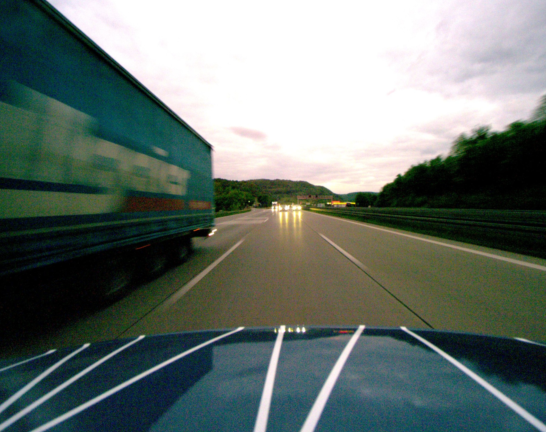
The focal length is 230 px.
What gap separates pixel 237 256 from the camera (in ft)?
26.1

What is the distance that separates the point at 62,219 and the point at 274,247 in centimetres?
696

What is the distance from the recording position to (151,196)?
201 inches

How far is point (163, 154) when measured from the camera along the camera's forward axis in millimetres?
5632

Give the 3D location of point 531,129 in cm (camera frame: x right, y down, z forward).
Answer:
(4100, -1361, 3479)

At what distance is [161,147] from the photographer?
545cm

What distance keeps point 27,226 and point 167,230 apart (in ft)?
9.97

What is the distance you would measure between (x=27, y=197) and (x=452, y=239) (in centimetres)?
1205

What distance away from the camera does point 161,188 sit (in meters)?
5.48

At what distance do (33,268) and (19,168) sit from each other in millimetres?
1098

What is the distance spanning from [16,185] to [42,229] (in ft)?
1.76

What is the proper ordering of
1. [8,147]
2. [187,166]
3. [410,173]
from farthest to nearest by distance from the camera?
1. [410,173]
2. [187,166]
3. [8,147]

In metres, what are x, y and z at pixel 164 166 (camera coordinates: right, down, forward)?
(-2.55, -1.17, 5.63)

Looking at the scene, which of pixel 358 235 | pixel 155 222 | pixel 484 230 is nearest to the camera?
pixel 155 222

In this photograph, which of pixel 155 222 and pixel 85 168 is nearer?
pixel 85 168

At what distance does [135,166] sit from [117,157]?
1.62ft

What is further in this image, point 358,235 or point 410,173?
point 410,173

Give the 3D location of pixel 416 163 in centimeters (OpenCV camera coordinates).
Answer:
(4302, -1559, 6789)

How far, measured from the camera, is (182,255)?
22.3 ft

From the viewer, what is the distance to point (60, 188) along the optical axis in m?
3.06

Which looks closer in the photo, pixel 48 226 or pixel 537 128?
pixel 48 226

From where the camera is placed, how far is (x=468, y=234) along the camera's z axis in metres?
9.60

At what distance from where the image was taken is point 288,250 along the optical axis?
8.63 m
